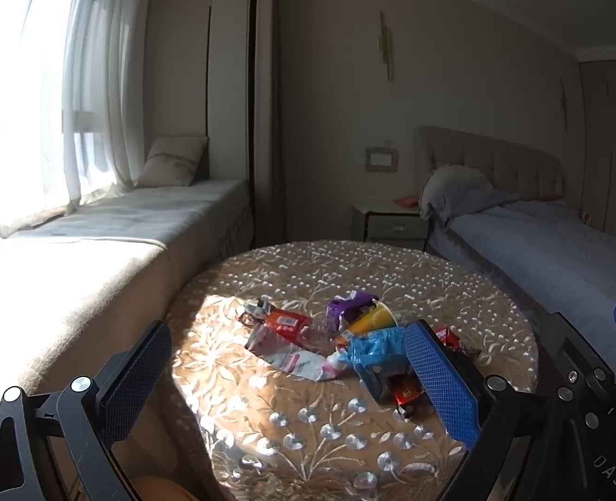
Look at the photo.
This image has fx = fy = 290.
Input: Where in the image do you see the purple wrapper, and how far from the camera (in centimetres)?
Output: (349, 307), 44.2 cm
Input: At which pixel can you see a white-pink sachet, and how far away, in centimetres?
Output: (300, 361), 39.9 cm
